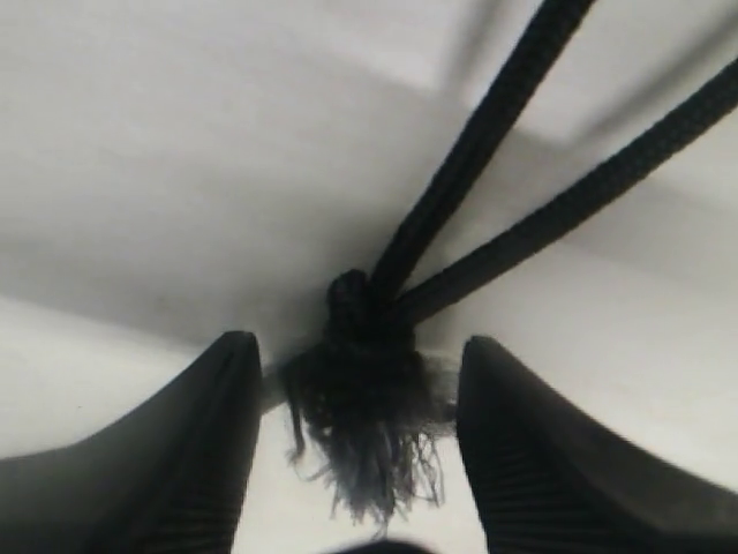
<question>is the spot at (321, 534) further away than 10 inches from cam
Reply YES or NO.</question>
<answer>NO</answer>
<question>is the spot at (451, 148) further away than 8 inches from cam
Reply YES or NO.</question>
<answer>NO</answer>
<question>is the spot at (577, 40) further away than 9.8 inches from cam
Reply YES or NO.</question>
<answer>NO</answer>
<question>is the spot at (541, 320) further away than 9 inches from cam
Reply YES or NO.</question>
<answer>NO</answer>
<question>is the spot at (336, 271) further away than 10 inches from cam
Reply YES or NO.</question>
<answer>NO</answer>
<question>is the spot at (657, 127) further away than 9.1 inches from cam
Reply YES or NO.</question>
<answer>NO</answer>
